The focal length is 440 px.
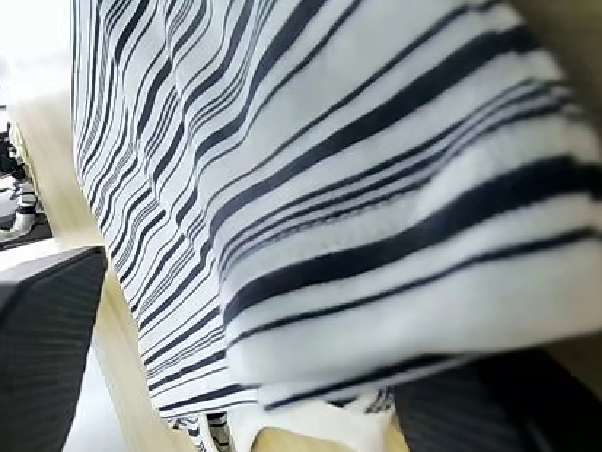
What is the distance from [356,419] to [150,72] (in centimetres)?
13.2

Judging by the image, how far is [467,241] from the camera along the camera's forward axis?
60 millimetres

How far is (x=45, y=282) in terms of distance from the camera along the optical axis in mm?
71

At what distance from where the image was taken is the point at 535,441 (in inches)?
2.04

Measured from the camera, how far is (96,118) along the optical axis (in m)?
0.22

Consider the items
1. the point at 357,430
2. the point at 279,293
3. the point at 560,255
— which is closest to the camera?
the point at 560,255

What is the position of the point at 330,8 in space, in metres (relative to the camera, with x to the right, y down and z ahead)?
(0.004, -0.033, 0.070)

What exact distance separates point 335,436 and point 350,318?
0.07 meters

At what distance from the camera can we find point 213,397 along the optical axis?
0.646 feet

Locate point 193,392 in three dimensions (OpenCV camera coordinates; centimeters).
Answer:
(-5.4, 8.4, 21.4)

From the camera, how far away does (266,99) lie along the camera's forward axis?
0.08m

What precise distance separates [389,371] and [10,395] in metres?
0.06

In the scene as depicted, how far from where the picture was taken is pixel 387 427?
0.364 feet

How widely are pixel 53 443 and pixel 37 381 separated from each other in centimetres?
1.4

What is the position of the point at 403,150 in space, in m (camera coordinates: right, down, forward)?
(0.014, -0.011, 0.066)

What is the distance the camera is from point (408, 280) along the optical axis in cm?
6.5

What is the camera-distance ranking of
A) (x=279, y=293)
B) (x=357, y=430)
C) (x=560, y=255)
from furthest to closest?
(x=357, y=430) → (x=279, y=293) → (x=560, y=255)

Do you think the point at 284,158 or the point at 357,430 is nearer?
the point at 284,158

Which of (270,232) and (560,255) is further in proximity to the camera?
(270,232)

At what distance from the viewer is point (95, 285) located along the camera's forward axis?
0.294 feet

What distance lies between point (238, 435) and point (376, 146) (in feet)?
0.57
